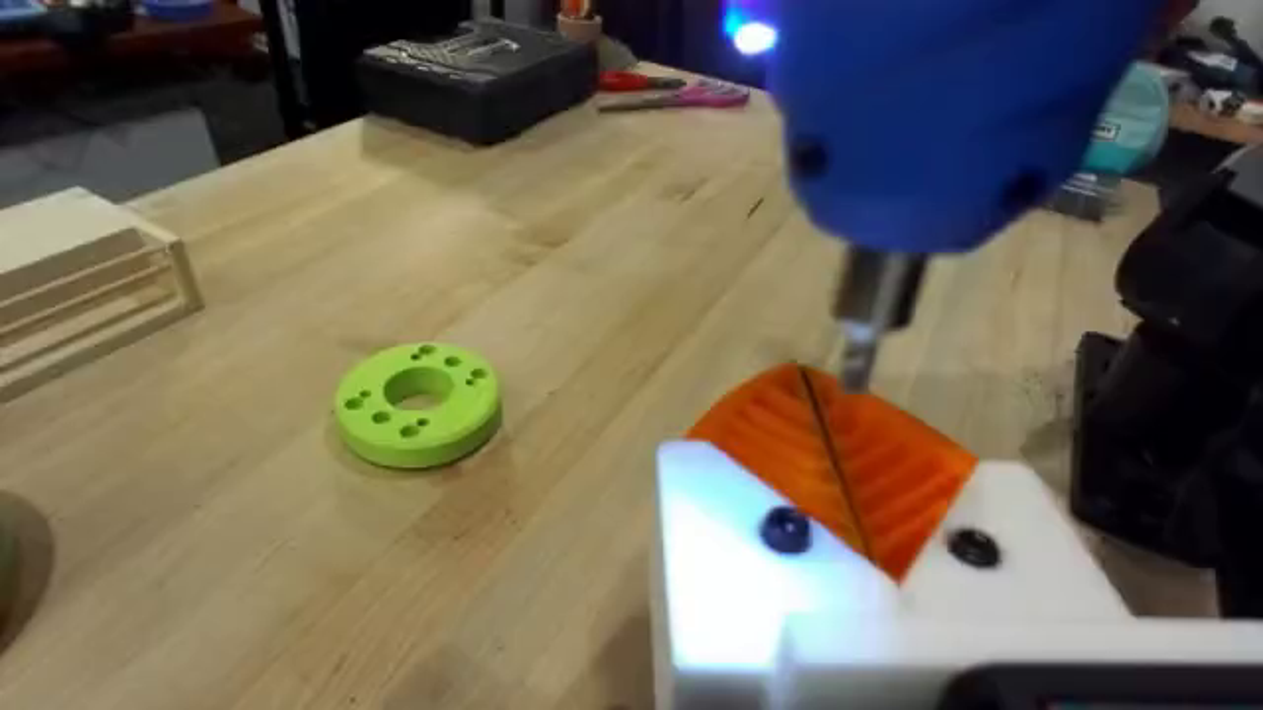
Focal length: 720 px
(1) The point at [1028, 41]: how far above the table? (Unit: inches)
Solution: 10.7 in
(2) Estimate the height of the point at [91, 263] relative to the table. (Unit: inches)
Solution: 1.6 in
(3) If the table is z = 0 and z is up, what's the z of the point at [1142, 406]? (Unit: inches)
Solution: 1.9 in
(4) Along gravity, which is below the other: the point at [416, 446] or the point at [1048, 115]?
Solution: The point at [416, 446]
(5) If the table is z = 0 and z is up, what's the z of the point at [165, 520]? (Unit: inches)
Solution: 0.0 in
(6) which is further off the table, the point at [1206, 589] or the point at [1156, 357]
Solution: The point at [1156, 357]
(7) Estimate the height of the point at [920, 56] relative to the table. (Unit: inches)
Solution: 10.6 in
